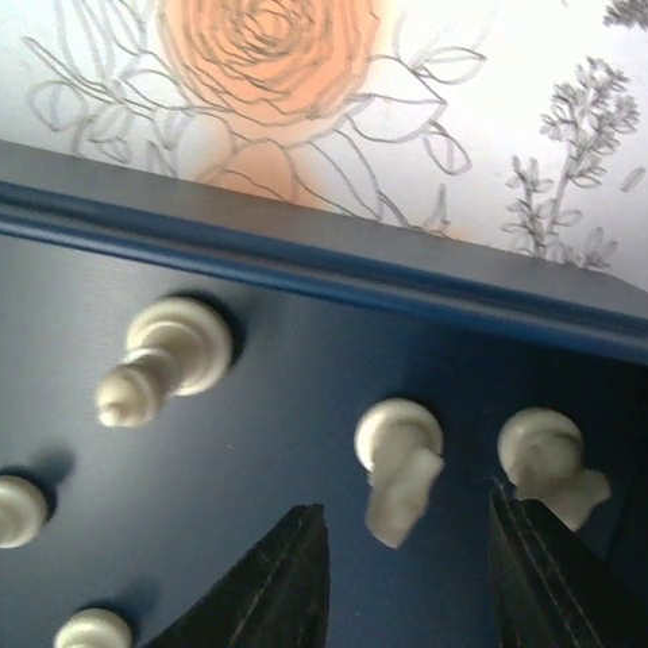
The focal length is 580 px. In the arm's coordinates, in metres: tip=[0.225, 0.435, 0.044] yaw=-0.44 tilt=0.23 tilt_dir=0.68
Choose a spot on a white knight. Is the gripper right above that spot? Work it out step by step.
White knight: pixel (397, 474)
Going straight down, the gripper lands at: (420, 526)
Offset right in the picture ≈ -0.004 m
Offset up in the picture ≈ 0.008 m
Picture right, in the arm's axes = (cos(yaw), sin(yaw)) = (cos(-0.44), sin(-0.44)) = (0.905, -0.426)
Picture up, in the arm's axes = (-sin(yaw), cos(yaw)) = (0.426, 0.905)
Move = offset right × picture right + offset up × picture up = -0.004 × (0.905, -0.426) + 0.008 × (0.426, 0.905) = (0.000, 0.009) m
Goal = tip + move = (0.225, 0.435) + (0.000, 0.009) = (0.225, 0.444) m
Length of the move = √(0.000² + 0.009²) = 0.009 m
Lined up (within 0.02 m)? 0.009 < 0.02, so yes
